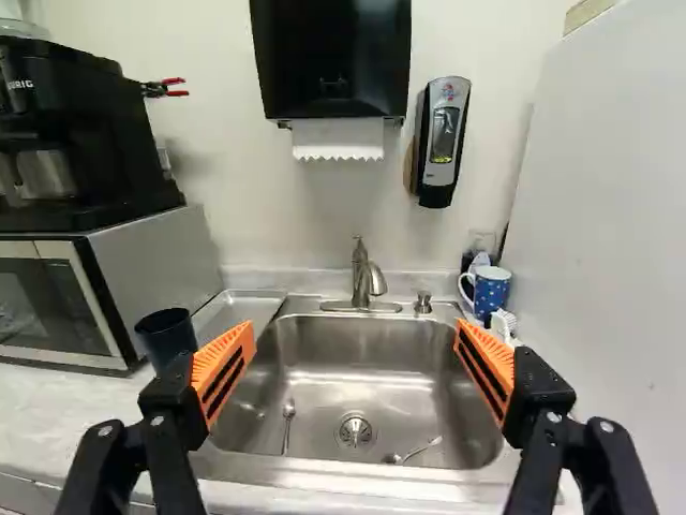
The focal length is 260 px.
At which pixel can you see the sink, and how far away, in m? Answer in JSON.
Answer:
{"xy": [364, 341], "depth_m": 0.789}

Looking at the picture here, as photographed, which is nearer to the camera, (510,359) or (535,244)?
(510,359)

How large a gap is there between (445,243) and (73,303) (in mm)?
914

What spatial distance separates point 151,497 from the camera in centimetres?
37.3

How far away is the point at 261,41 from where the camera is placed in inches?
18.28

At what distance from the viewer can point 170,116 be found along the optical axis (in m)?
0.735

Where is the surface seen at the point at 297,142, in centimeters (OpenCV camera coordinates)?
(-12.3, -27.9, 56.0)

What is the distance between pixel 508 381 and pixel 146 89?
89.3cm

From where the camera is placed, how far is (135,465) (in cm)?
10.6

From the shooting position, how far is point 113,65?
0.509 meters

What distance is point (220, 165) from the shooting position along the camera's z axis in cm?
78.2

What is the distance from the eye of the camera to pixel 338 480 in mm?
382

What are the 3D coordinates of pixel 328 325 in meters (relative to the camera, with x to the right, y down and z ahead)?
(-0.078, 0.172, 0.789)

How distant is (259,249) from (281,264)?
0.288 feet

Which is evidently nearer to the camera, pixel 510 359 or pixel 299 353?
pixel 510 359

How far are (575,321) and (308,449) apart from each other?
0.651 m

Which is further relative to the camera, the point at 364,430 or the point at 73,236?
the point at 364,430

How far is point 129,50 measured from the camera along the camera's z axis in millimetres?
672
